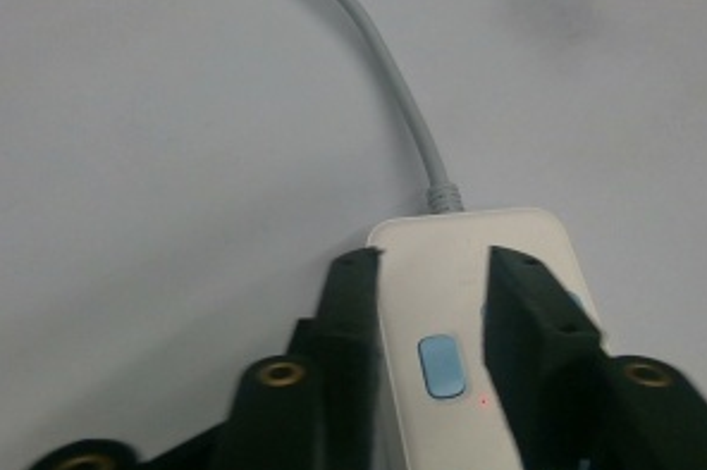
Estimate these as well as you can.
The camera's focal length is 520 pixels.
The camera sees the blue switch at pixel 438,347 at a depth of 15.1 cm.
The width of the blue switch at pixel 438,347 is 1.1 cm.
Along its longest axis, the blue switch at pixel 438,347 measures 1.8 cm.
